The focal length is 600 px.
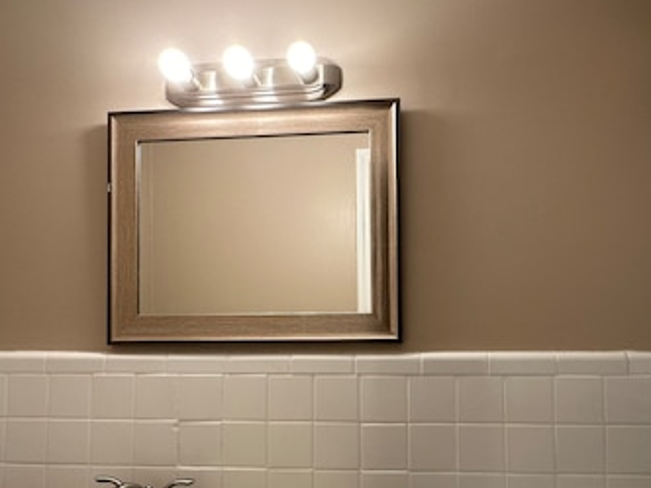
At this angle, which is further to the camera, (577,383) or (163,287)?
(163,287)

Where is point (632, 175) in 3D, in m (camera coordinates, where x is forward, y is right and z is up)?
(1.34, 0.71, 0.16)

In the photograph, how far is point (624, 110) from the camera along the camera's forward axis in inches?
53.9

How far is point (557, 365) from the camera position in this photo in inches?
50.6

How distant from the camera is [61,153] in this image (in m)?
1.63

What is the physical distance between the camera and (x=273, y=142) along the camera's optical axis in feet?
4.92

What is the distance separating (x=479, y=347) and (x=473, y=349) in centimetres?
1

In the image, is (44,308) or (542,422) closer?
(542,422)

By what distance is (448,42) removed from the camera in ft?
4.87

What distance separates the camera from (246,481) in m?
1.37

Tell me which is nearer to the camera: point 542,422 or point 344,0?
point 542,422

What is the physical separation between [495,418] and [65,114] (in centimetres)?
130

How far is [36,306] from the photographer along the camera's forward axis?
157 cm

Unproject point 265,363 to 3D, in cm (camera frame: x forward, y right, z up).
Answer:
(142, -14, -29)

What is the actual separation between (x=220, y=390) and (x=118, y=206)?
0.51 meters

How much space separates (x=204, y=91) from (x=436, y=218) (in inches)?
24.8

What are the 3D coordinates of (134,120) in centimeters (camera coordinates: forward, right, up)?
(157, -46, 29)

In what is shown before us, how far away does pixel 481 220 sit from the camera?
1393 millimetres

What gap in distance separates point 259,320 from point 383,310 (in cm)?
30

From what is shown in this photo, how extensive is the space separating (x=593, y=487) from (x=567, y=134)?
0.81 m

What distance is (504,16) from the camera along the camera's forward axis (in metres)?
1.47
